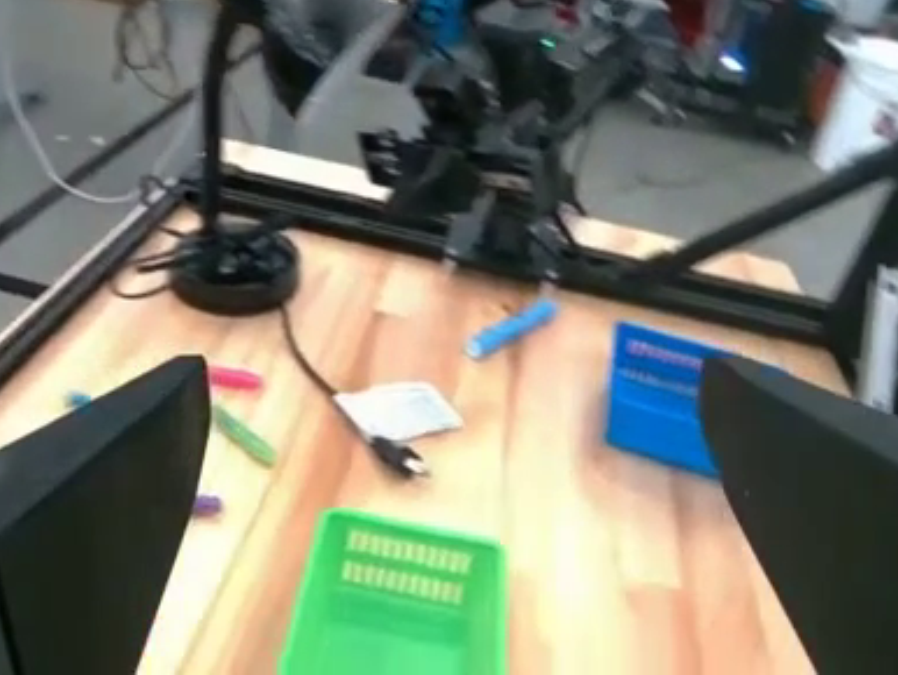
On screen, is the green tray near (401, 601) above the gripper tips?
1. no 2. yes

1. no

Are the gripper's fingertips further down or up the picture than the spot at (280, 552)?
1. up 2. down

1. up

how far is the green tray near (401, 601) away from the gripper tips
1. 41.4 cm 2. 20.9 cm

1. 41.4 cm

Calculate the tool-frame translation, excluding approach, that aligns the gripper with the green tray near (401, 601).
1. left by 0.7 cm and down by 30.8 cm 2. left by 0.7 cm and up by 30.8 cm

1. left by 0.7 cm and down by 30.8 cm

